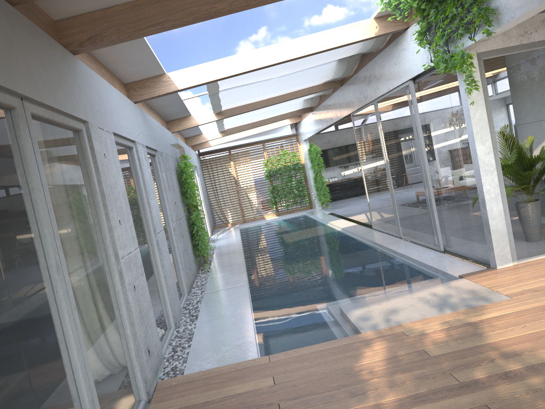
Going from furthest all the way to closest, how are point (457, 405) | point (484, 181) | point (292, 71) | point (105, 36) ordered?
point (292, 71)
point (484, 181)
point (105, 36)
point (457, 405)

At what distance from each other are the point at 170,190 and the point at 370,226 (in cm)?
534

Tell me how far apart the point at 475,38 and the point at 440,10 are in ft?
2.21

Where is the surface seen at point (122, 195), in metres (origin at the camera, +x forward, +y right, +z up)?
(4.67, -1.49, 0.09)

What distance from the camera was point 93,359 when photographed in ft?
10.5

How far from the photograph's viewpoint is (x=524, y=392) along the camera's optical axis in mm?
3072

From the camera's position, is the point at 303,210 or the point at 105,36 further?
the point at 303,210

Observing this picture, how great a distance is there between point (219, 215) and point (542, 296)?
15711mm

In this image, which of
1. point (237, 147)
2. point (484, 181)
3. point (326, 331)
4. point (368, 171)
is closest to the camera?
point (326, 331)

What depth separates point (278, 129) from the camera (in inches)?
749

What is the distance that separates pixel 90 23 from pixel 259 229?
12592 millimetres

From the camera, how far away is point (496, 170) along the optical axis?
5.82 metres

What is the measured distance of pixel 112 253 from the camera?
4035mm

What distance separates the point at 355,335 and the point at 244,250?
7.75m

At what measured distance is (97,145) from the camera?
4.14m

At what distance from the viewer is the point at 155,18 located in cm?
408

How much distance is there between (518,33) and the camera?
5743mm

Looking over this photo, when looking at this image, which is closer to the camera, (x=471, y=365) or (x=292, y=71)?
(x=471, y=365)

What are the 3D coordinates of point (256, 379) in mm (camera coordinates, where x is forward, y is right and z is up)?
(4108, -141, -1522)

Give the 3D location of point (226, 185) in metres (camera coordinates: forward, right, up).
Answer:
(19.02, -1.86, 0.78)

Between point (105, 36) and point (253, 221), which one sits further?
point (253, 221)

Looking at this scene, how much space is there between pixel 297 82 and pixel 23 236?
7.93m

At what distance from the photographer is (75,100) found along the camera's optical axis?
3791mm
